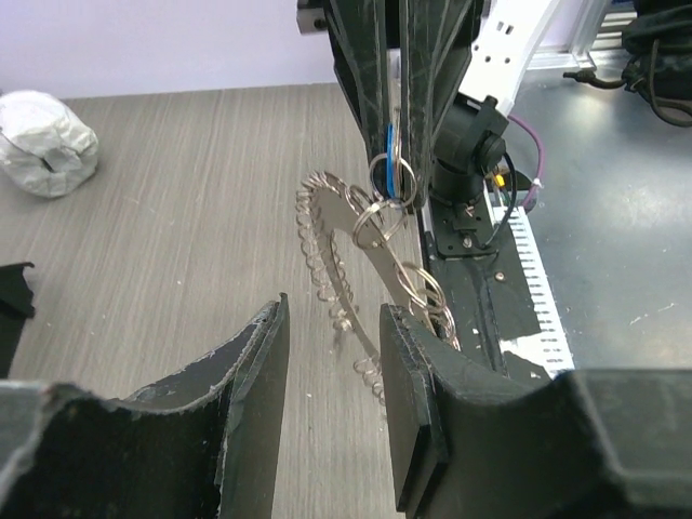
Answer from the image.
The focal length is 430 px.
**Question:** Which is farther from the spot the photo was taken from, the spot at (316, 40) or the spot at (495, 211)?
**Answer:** spot at (316, 40)

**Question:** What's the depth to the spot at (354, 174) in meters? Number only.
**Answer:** 0.58

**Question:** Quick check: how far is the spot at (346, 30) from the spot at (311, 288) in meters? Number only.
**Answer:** 0.38

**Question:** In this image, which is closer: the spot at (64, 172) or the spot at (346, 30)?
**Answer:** spot at (346, 30)

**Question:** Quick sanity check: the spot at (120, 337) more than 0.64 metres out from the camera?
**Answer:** no

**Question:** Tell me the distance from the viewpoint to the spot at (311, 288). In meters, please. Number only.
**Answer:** 0.49

